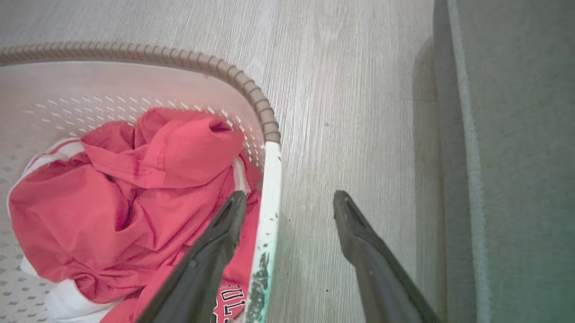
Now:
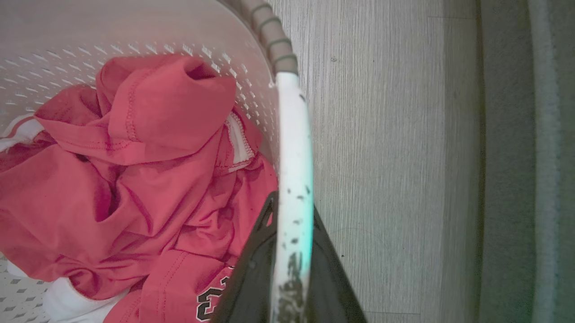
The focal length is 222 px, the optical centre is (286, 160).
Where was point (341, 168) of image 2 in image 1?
[329, 210]
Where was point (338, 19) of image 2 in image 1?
[332, 95]
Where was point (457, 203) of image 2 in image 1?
[428, 249]
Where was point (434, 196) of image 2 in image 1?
[407, 241]
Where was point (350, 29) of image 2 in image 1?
[341, 103]
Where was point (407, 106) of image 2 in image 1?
[384, 164]
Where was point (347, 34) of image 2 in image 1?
[338, 106]
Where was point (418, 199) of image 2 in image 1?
[393, 243]
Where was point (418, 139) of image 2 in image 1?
[393, 191]
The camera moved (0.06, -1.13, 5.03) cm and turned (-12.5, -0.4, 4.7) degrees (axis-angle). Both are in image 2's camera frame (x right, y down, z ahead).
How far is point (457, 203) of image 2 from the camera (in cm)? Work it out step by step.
In image 1: (428, 249)
Lens distortion: small
Without the rotation = (428, 249) rotated by (12.5, 0.4, -4.7) degrees = (427, 186)
Shift in x = 427 − 457 = -30 px
Pixels from centre = 427 − 286 = 141 px
Depth = (focal length × move right − pixels from centre × move ahead) / shift = (222 × 0.06 − 141 × 5.03) / (-30) = (13.32 − 709.23) / (-30) = -695.91 / (-30) = 23.2 cm
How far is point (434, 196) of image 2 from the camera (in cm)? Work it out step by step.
In image 1: (407, 241)
Lens distortion: small
Without the rotation = (407, 241) rotated by (12.5, 0.4, -4.7) degrees = (407, 180)
Shift in x = 407 − 434 = -27 px
Pixels from centre = 407 − 286 = 121 px
Depth = (focal length × move right − pixels from centre × move ahead) / shift = (222 × 0.06 − 121 × 5.03) / (-27) = (13.32 − 608.63) / (-27) = -595.31 / (-27) = 22.0 cm
